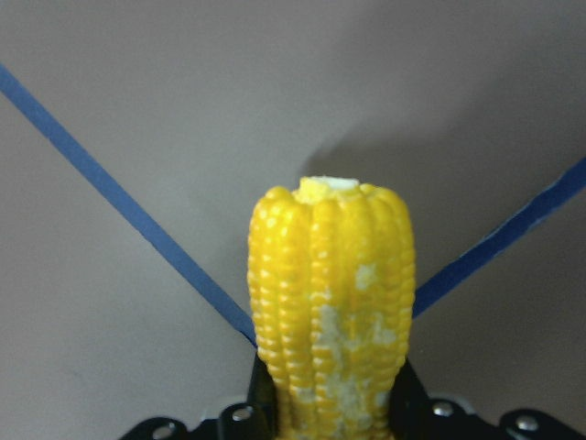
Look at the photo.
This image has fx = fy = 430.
**Question:** farther from camera: point (24, 369) or point (431, 274)?
**Answer:** point (24, 369)

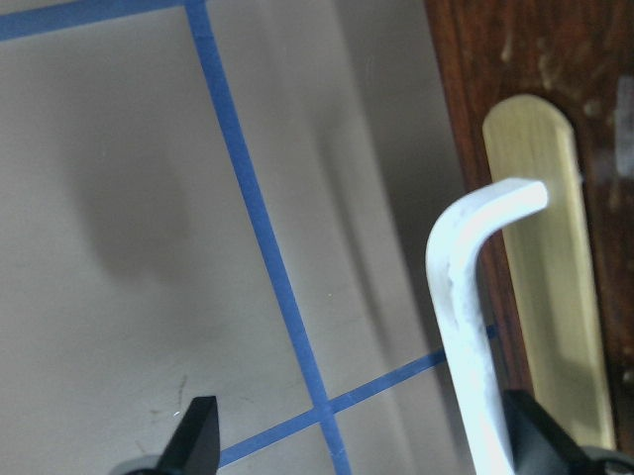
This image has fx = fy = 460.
**Question:** farther from camera: point (238, 46) or point (546, 425)?
**Answer:** point (238, 46)

